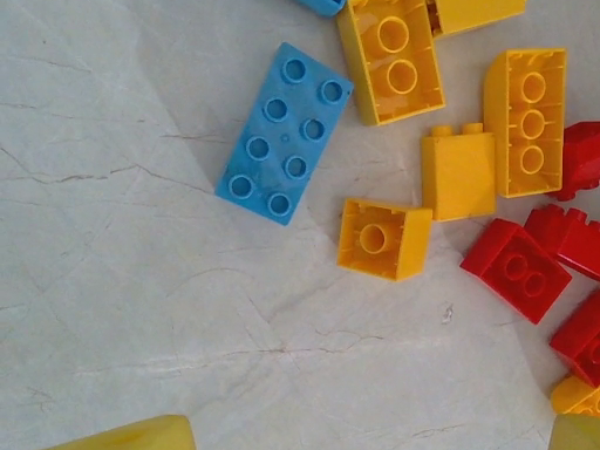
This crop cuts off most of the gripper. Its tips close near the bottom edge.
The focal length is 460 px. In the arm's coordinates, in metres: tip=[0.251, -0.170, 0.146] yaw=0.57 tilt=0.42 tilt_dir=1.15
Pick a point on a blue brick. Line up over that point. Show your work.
Blue brick: at (285, 133)
Going straight down, the gripper lands at: (271, 282)
Error right in the image ≈ 0.005 m
Error up in the image ≈ 0.066 m
Image right, in the arm's axes = (cos(yaw), sin(yaw)) = (cos(0.57), sin(0.57)) = (0.842, 0.540)
Image up, in the arm's axes = (-sin(yaw), cos(yaw)) = (-0.540, 0.842)
Move = error right × image right + error up × image up = 0.005 × (0.842, 0.540) + 0.066 × (-0.540, 0.842) = (-0.031, 0.058) m
Target = tip + move = (0.251, -0.170) + (-0.031, 0.058) = (0.220, -0.112) m
Distance to move = √((-0.031)² + 0.058²) = 0.066 m
Already lined up (within 0.02 m)? 0.066 ≥ 0.02, so no
